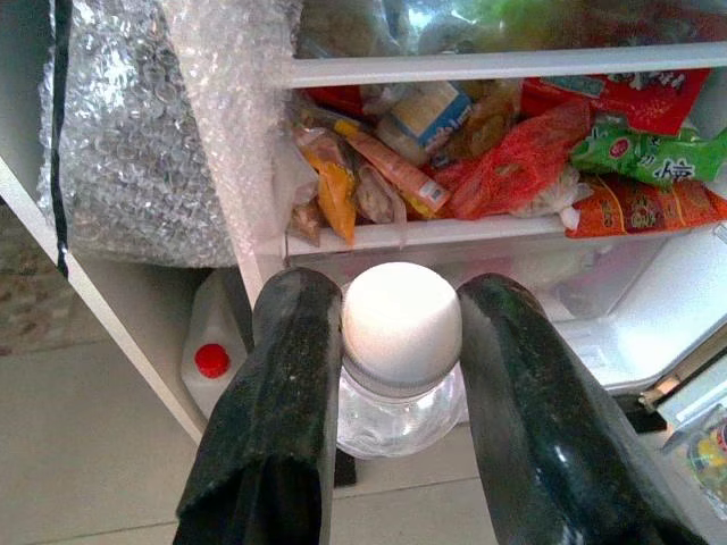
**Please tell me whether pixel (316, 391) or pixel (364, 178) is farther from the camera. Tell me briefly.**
In this photo, of pixel (316, 391) and pixel (364, 178), the more distant one is pixel (364, 178).

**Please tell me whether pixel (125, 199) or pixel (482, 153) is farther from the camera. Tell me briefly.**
In this photo, of pixel (125, 199) and pixel (482, 153), the more distant one is pixel (482, 153).

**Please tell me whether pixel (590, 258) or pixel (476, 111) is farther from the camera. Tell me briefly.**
In this photo, of pixel (590, 258) and pixel (476, 111), the more distant one is pixel (590, 258).

